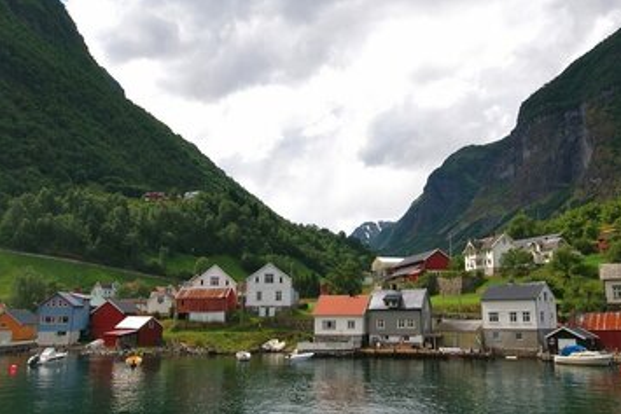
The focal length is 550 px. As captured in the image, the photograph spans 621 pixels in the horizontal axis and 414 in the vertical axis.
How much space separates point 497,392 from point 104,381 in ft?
136

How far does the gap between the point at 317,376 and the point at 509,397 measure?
2324 cm

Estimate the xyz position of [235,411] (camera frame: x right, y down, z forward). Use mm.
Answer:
(-5752, 15883, 41742)

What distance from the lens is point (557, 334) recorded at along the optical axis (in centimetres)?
6976

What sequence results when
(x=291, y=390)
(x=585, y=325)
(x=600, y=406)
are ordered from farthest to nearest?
(x=585, y=325)
(x=291, y=390)
(x=600, y=406)

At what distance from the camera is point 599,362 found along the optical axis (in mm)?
60897

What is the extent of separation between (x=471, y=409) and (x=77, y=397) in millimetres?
34567

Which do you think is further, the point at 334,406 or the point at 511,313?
the point at 511,313

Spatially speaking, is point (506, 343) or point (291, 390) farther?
point (506, 343)

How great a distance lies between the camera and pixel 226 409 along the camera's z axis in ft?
139

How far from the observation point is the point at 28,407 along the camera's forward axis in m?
44.6

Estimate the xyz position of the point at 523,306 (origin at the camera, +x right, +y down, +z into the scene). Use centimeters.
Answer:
(2951, 1383, 7290)

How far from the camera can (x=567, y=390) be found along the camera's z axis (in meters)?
46.5

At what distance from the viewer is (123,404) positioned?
45.6m

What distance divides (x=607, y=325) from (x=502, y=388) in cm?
2804

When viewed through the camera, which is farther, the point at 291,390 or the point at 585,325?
the point at 585,325

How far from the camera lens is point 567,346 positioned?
2587 inches

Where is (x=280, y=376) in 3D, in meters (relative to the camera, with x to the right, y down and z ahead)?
(-3.28, 19.27, 61.01)

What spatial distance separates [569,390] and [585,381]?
19.3 feet

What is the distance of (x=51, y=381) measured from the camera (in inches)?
2387

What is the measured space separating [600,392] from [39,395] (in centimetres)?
5033

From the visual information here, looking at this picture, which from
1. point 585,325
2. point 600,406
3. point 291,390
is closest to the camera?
point 600,406

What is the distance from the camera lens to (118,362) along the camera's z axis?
7927cm
